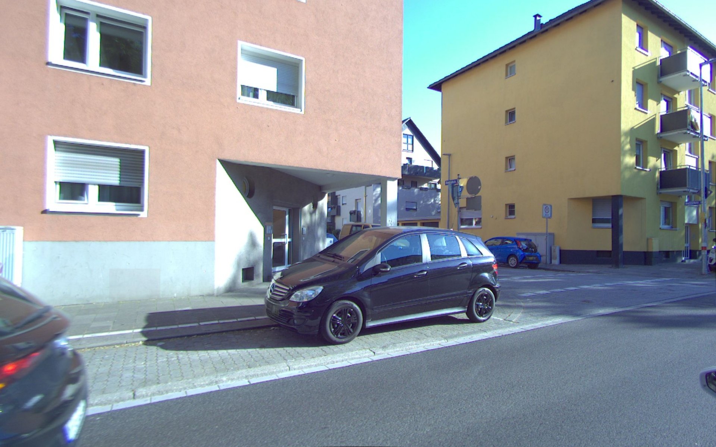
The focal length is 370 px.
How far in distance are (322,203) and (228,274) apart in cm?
650

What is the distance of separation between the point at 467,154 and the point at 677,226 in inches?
493

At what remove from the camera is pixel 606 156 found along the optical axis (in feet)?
58.0

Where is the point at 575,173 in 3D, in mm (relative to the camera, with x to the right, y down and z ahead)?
(11079, -2615, 18955)

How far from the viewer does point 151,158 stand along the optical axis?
7.65 m

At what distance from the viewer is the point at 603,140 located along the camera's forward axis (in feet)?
58.5

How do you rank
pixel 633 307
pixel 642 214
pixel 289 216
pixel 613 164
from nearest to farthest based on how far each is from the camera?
pixel 633 307 → pixel 289 216 → pixel 613 164 → pixel 642 214

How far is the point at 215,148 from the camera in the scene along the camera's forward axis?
825cm

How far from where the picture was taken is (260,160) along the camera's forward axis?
8817 millimetres

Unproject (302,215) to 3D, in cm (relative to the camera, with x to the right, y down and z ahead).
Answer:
(-206, -35, 1299)

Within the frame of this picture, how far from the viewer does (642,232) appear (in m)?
18.7

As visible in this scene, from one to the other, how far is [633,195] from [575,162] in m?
3.24

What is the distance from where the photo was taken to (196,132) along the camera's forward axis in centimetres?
806

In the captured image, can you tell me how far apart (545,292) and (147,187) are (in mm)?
9733

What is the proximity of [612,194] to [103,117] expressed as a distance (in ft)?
65.9

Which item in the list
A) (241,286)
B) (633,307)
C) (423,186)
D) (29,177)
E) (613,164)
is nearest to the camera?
(29,177)

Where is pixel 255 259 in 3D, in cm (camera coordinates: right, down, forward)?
(-287, 86, 1002)

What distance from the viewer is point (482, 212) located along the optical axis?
24164 mm

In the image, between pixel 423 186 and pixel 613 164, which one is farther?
pixel 423 186

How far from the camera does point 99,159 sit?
7.37 m

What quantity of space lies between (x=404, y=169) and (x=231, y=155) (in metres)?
36.5

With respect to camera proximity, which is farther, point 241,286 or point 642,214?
point 642,214
